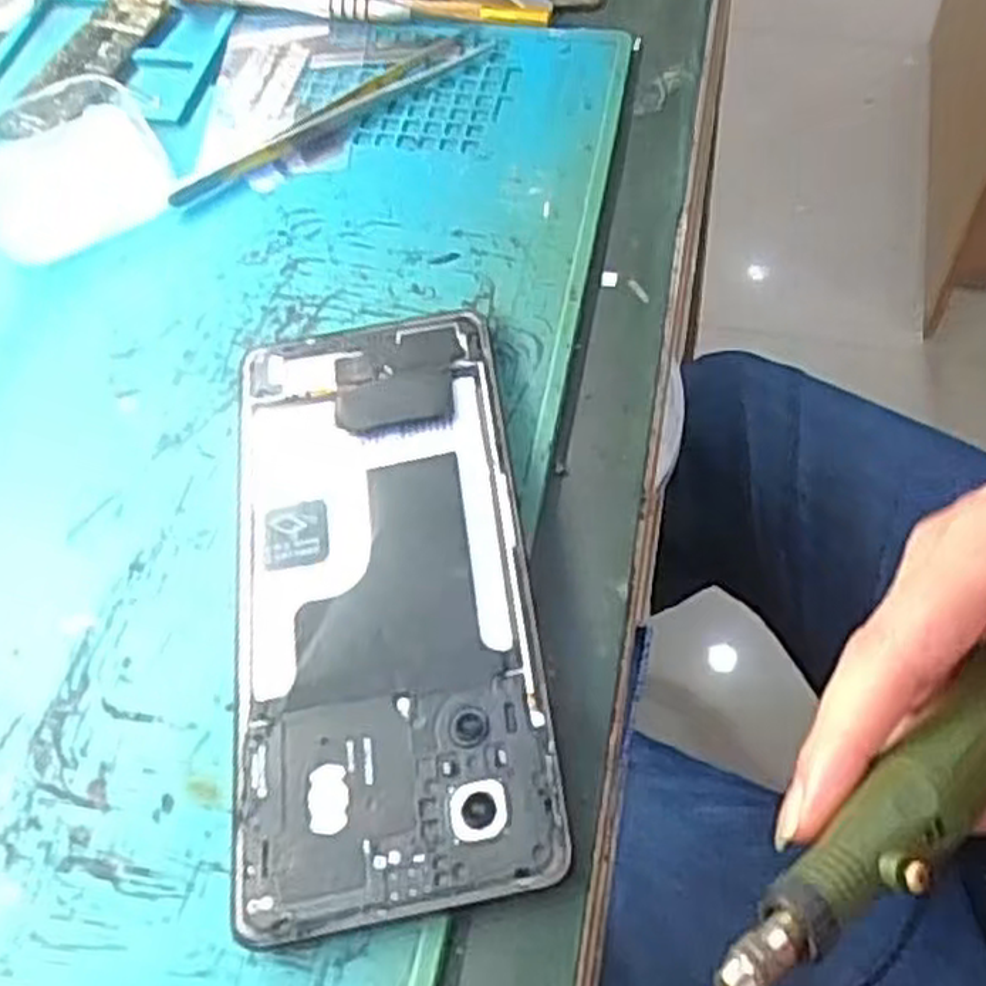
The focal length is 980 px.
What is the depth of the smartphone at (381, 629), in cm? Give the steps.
Opposite edges: (320, 339), (410, 920)
True size parallel to the image plane ≈ 15.5 cm
Apparent size = √((410 - 320)² + (920 - 339)²) = 588 px
Depth = focal length × true size / apparent size = 980 × 15.5 / 588 = 25.8 cm
